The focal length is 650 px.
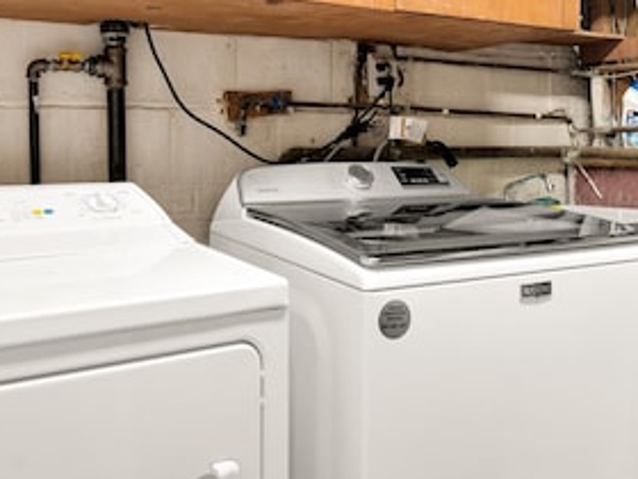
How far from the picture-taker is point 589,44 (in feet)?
8.36

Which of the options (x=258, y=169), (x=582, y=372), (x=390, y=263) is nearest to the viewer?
(x=390, y=263)

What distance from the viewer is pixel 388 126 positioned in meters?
2.15

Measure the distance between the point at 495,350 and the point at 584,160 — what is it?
5.06ft

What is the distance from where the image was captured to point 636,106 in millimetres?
2468

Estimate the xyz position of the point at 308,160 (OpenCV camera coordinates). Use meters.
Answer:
(-0.04, -0.26, 2.03)

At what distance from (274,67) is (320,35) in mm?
170

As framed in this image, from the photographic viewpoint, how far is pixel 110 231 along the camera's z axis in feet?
4.34

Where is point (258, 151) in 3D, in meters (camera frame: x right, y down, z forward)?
(-0.19, -0.27, 1.95)

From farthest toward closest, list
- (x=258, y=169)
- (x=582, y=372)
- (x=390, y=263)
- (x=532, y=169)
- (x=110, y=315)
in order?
(x=532, y=169) → (x=258, y=169) → (x=582, y=372) → (x=390, y=263) → (x=110, y=315)

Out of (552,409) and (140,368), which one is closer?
(140,368)

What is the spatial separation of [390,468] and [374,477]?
0.03 meters

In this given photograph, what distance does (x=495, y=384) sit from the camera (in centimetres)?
133

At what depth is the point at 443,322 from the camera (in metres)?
1.25

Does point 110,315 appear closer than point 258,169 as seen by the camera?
Yes

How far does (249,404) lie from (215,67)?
44.3 inches

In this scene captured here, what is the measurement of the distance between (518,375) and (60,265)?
90 centimetres

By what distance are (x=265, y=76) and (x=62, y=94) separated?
0.61 metres

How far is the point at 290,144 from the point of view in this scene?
2015mm

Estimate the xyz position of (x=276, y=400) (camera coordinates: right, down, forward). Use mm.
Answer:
(-71, 248, 1068)

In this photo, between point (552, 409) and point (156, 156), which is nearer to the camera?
point (552, 409)

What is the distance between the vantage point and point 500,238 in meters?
1.38

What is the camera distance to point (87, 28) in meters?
1.65
